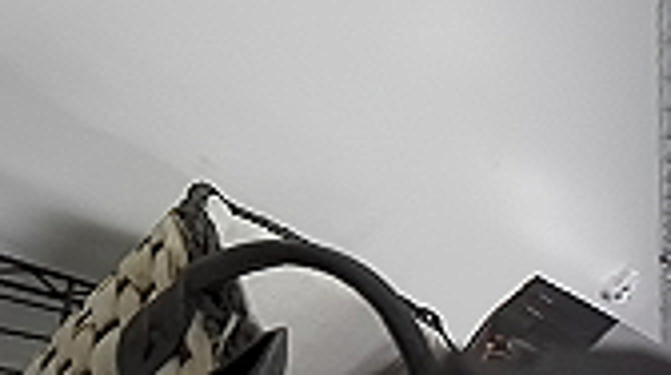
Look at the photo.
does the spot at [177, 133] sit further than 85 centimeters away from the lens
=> nope
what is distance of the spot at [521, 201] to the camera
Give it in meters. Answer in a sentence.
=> The camera sees the spot at [521, 201] at a depth of 0.649 meters.
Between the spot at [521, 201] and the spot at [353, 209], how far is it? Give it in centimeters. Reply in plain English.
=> Straight-line distance, the spot at [353, 209] to the spot at [521, 201]: 35.8 centimeters.
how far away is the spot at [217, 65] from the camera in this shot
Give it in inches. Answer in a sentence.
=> From the lens, the spot at [217, 65] is about 13.1 inches away.
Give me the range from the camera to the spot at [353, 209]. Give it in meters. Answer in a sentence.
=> The depth of the spot at [353, 209] is 0.481 meters.
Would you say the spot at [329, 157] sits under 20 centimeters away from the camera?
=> nope
